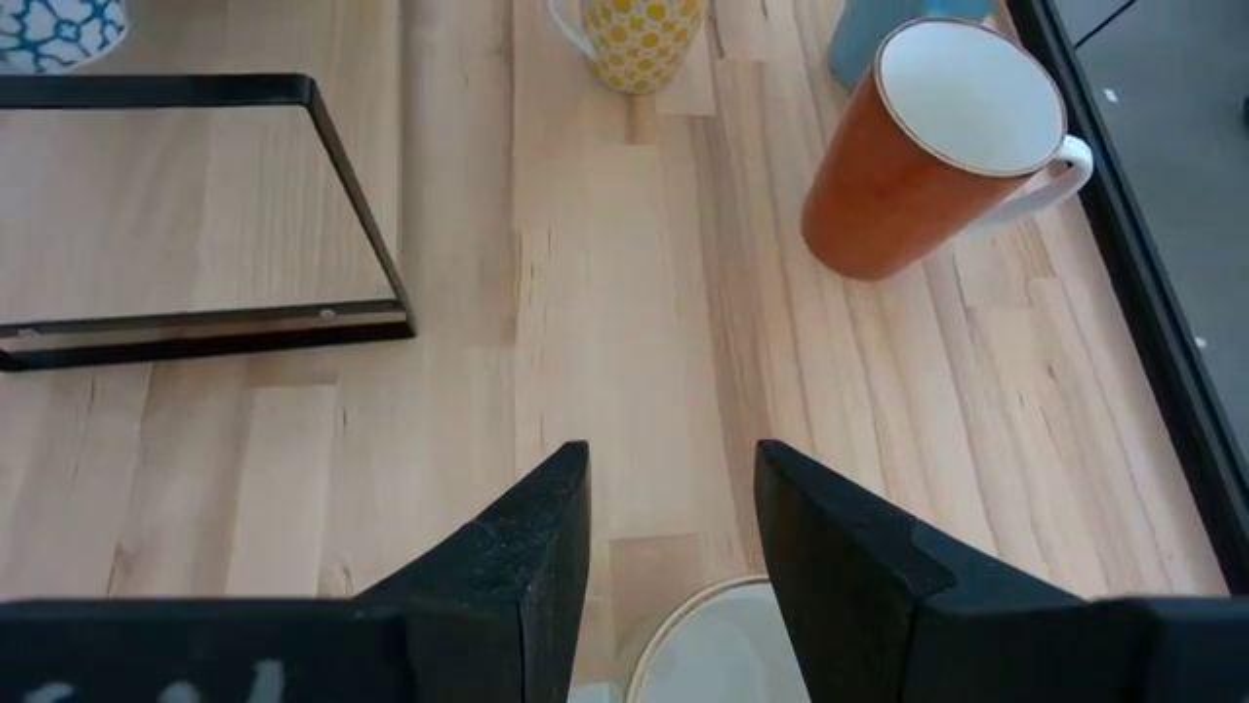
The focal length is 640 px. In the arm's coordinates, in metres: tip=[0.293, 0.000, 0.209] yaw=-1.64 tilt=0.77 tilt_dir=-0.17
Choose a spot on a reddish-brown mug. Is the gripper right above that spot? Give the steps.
Reddish-brown mug: at (951, 129)
Where the gripper would land: (600, 569)
Gap right in the picture ≈ 0.149 m
Gap up in the picture ≈ 0.183 m
Picture right, in the arm's axes = (cos(yaw), sin(yaw)) = (cos(-1.64), sin(-1.64)) = (-0.069, -0.998)
Picture up, in the arm's axes = (-sin(yaw), cos(yaw)) = (0.998, -0.069)
Move = gap right * picture right + gap up * picture up = 0.149 * (-0.069, -0.998) + 0.183 * (0.998, -0.069) = (0.172, -0.161) m
Target = tip + move = (0.293, 0.000) + (0.172, -0.161) = (0.465, -0.161) m
Length of the move = sqrt(0.172^2 + (-0.161)^2) = 0.236 m
Lined up (within 0.02 m)? 0.236 >= 0.02, so no
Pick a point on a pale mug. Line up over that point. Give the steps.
Pale mug: at (59, 32)
Where the gripper would land: (600, 569)
Gap right in the picture ≈ -0.262 m
Gap up in the picture ≈ 0.223 m
Picture right, in the arm's axes = (cos(yaw), sin(yaw)) = (cos(-1.64), sin(-1.64)) = (-0.069, -0.998)
Picture up, in the arm's axes = (-sin(yaw), cos(yaw)) = (0.998, -0.069)
Move = gap right * picture right + gap up * picture up = -0.262 * (-0.069, -0.998) + 0.223 * (0.998, -0.069) = (0.241, 0.246) m
Target = tip + move = (0.293, 0.000) + (0.241, 0.246) = (0.534, 0.246) m
Length of the move = sqrt(0.241^2 + 0.246^2) = 0.344 m
Lined up before moving (within 0.02 m)? 0.344 >= 0.02, so no
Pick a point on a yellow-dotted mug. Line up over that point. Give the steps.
Yellow-dotted mug: at (635, 38)
Where the gripper would land: (600, 569)
Gap right in the picture ≈ 0.007 m
Gap up in the picture ≈ 0.265 m
Picture right, in the arm's axes = (cos(yaw), sin(yaw)) = (cos(-1.64), sin(-1.64)) = (-0.069, -0.998)
Picture up, in the arm's axes = (-sin(yaw), cos(yaw)) = (0.998, -0.069)
Move = gap right * picture right + gap up * picture up = 0.007 * (-0.069, -0.998) + 0.265 * (0.998, -0.069) = (0.264, -0.025) m
Target = tip + move = (0.293, 0.000) + (0.264, -0.025) = (0.557, -0.025) m
Length of the move = sqrt(0.264^2 + (-0.025)^2) = 0.265 m
Lined up before moving (within 0.02 m)? 0.265 >= 0.02, so no
